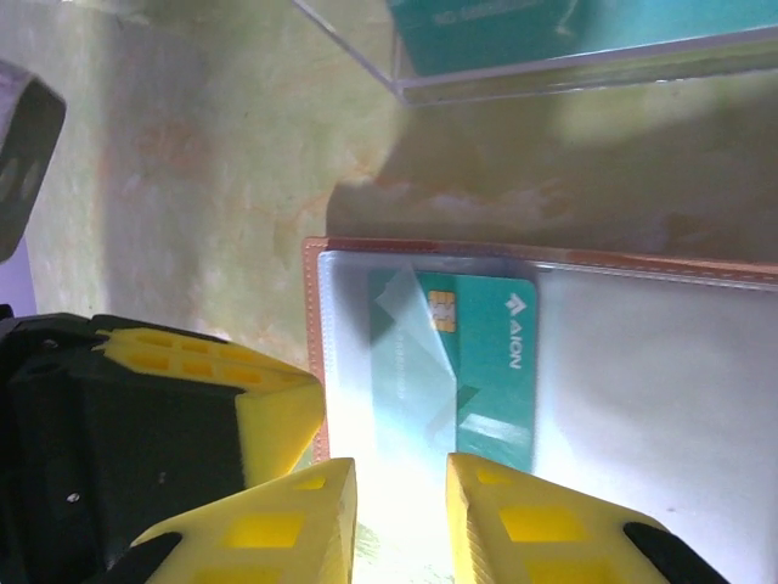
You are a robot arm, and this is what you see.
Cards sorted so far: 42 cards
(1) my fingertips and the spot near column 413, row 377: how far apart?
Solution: 5.7cm.
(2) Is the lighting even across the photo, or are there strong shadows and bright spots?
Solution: Uneven, with shadows and bright spots
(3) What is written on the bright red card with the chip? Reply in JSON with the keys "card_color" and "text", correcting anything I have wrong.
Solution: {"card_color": "teal green, not red", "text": "AION"}
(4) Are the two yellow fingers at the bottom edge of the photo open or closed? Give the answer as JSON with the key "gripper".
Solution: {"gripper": "open"}
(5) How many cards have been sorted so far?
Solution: 42 cards
